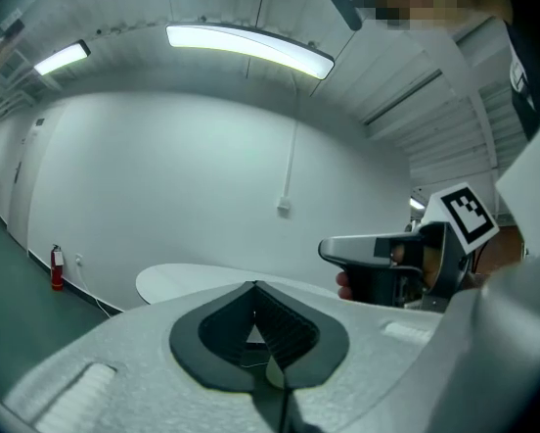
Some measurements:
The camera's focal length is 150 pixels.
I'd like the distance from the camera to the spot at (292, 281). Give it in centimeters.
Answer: 108.7
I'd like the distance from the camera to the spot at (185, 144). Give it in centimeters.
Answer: 99.6
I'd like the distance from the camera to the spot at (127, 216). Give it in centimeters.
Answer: 86.6
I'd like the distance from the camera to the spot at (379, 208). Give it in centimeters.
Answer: 149.1
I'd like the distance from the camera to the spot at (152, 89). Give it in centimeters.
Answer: 88.6
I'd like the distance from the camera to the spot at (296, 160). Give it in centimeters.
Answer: 123.3
